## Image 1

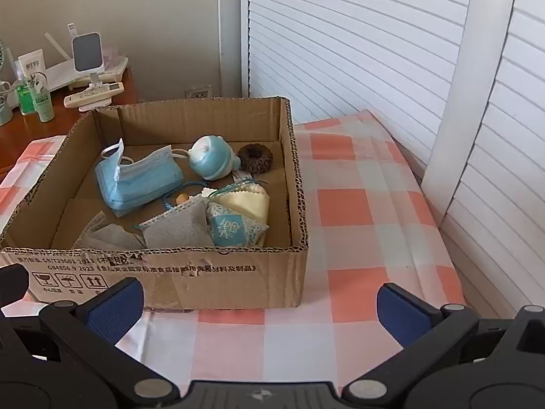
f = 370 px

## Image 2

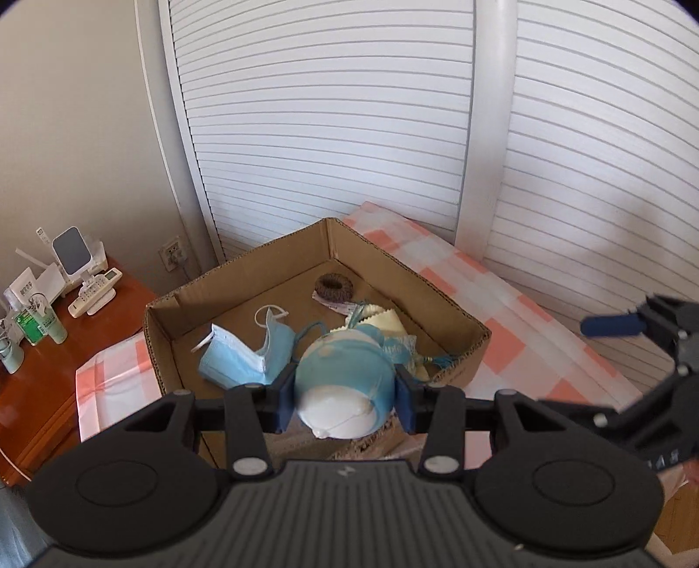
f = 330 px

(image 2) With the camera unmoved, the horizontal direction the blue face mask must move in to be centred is right.
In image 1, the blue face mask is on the left.
